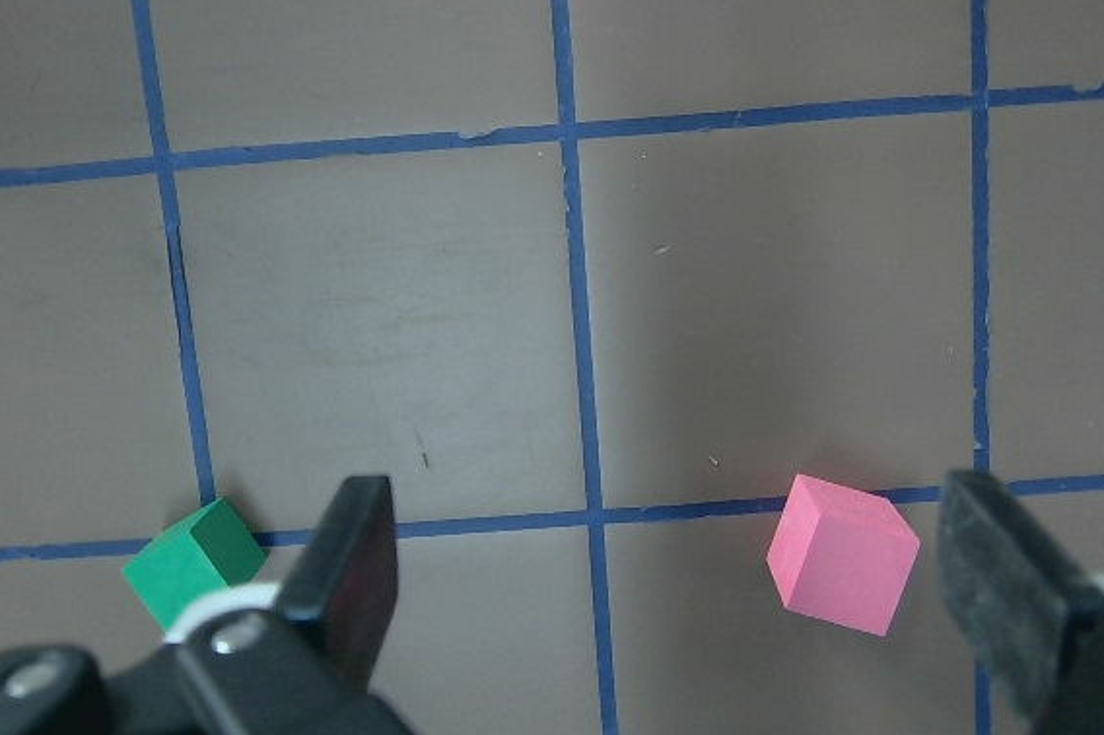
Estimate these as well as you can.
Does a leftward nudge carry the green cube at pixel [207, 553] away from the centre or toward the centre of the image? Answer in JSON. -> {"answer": "away from the centre"}
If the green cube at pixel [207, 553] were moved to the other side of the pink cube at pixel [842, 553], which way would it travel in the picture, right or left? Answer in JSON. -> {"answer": "right"}
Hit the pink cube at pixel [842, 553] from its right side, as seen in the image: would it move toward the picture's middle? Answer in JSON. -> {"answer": "yes"}
